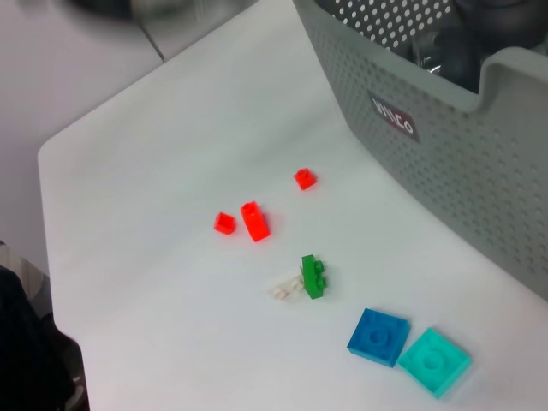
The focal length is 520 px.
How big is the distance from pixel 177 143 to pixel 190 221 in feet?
0.479

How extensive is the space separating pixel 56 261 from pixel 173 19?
1.301ft

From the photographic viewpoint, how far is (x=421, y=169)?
352 mm

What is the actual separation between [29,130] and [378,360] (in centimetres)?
65.5

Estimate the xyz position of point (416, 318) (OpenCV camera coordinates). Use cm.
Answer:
(9.2, 7.4, 35.0)

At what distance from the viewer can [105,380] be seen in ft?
1.434

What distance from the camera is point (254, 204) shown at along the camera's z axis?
0.472 metres

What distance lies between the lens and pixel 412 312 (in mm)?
354

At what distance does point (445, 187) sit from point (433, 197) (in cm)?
3.5

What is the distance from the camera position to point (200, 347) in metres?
0.416

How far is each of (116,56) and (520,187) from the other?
2.161ft

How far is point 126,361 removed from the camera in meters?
0.441

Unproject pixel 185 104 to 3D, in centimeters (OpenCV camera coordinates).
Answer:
(-12.4, -13.8, 68.7)

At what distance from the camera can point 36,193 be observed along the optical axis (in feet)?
2.739

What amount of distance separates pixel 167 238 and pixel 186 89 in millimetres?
273

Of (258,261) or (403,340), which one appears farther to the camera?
(258,261)

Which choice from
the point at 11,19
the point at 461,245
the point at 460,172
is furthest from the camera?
the point at 11,19

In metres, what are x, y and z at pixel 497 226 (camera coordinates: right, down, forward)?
(0.127, 0.010, 0.303)

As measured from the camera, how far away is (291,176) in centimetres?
50.0

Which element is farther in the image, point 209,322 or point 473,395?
point 209,322

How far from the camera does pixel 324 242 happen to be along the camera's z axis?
429 millimetres

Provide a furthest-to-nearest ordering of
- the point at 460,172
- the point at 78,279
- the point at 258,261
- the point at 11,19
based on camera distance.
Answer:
the point at 11,19 → the point at 78,279 → the point at 258,261 → the point at 460,172
